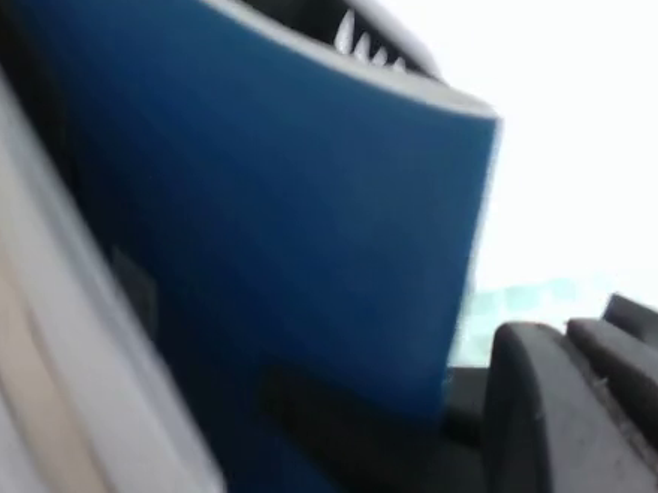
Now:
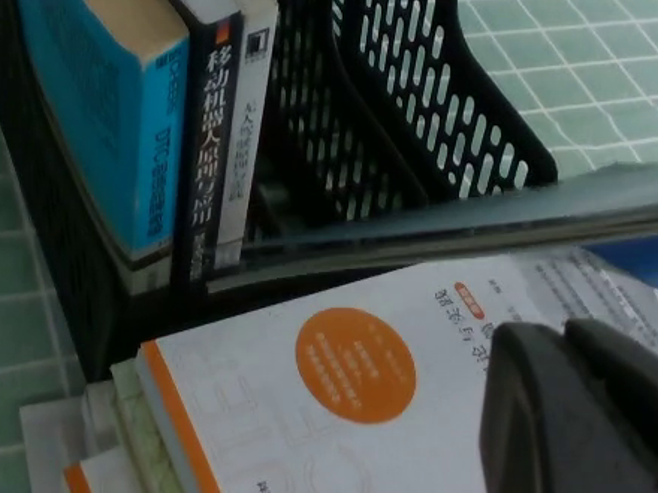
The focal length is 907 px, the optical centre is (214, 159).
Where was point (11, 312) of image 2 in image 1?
out of view
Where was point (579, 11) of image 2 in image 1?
hidden
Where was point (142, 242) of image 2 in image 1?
out of view
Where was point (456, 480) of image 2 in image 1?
out of view
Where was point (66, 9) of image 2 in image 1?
out of view
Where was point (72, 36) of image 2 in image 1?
out of view
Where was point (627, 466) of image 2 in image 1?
on the gripper
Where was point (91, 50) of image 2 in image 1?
out of view
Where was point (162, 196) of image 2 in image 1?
out of view
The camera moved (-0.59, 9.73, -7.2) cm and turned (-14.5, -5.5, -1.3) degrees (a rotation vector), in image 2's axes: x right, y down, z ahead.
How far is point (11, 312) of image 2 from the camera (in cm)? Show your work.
In image 1: out of view, so can't triangulate
Depth: about 48.3 cm
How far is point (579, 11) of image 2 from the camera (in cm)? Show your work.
In image 1: hidden, so can't triangulate
Depth: about 77.9 cm
